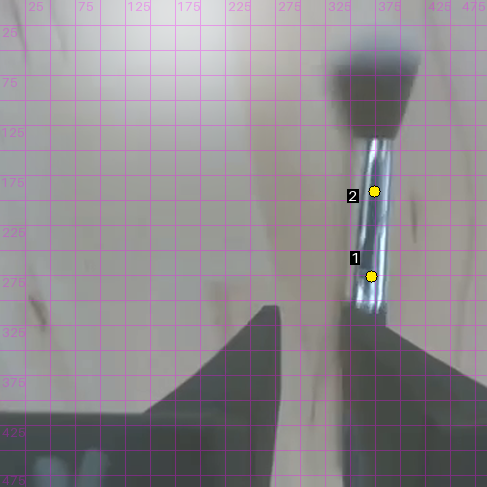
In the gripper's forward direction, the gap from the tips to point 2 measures 2.7 centimetres.
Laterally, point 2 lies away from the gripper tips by 2.0 centimetres to the right.
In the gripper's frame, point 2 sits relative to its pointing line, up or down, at 2.6 centimetres up.
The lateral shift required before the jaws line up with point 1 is 2.0 centimetres to the right.
